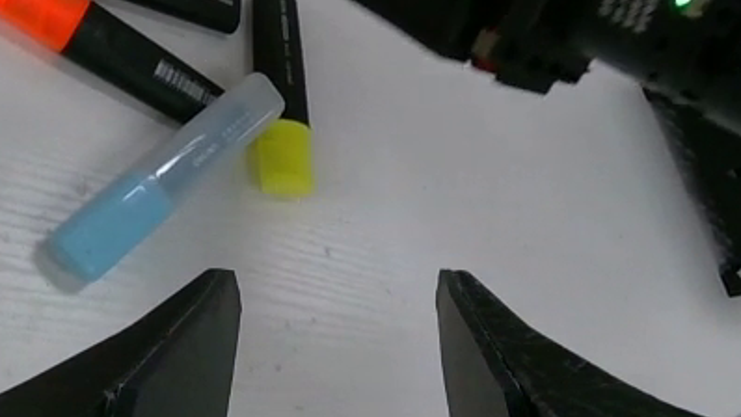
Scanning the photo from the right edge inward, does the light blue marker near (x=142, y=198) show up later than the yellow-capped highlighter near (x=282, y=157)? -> yes
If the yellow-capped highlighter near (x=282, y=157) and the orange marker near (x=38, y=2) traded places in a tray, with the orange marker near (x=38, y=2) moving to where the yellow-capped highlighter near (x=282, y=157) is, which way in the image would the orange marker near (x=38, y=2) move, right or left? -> right
